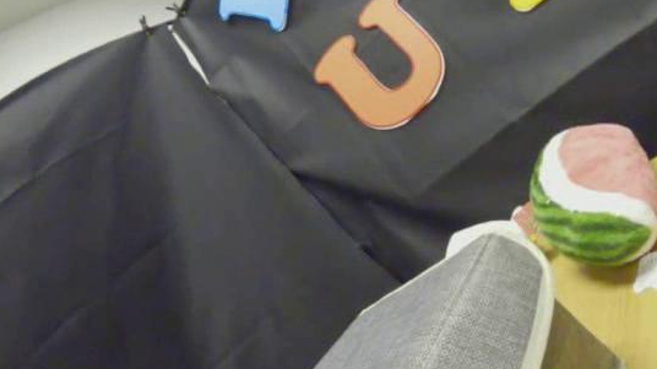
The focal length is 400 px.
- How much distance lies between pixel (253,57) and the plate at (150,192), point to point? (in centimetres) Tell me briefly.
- I don't see a plate.
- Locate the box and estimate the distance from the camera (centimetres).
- (584,364), 19.0 centimeters
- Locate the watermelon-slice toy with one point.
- (597,195)
